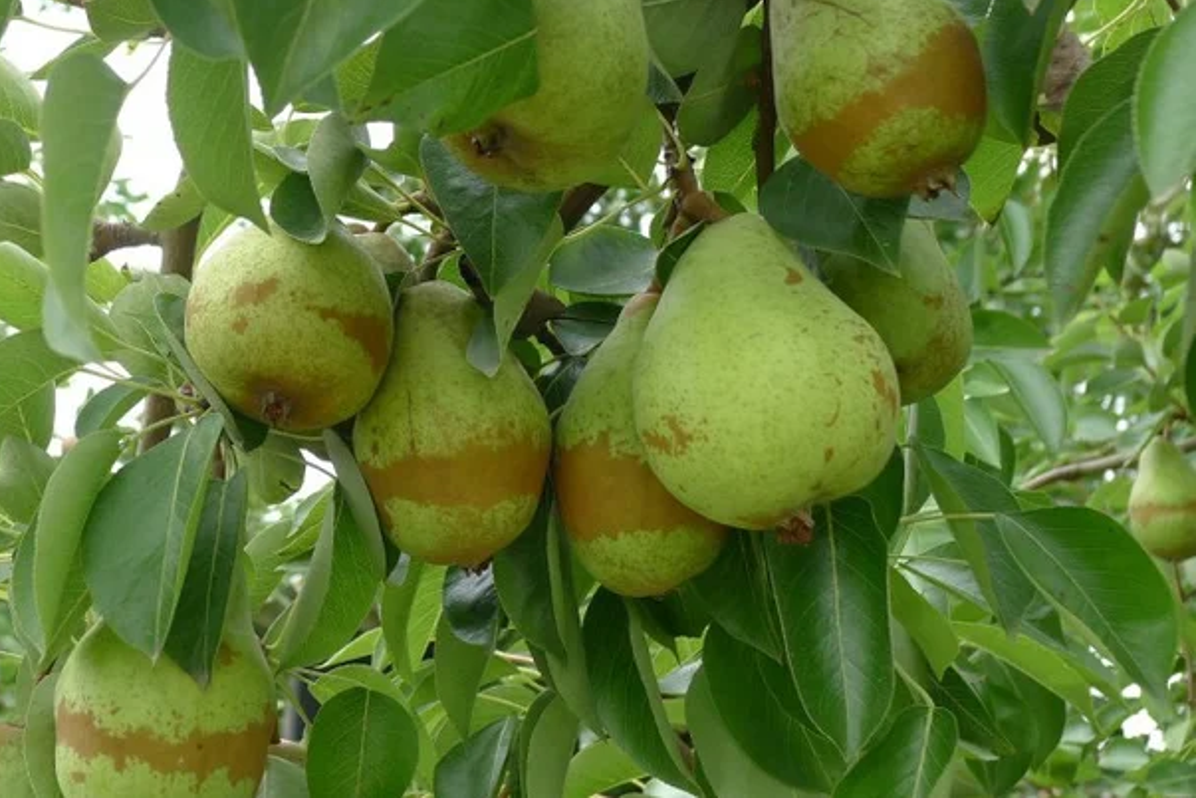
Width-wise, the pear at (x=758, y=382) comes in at 0.08 metres.
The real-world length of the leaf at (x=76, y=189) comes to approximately 0.08 metres.
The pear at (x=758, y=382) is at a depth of 0.77 metres.
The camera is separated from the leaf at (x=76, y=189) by 0.67 metres.
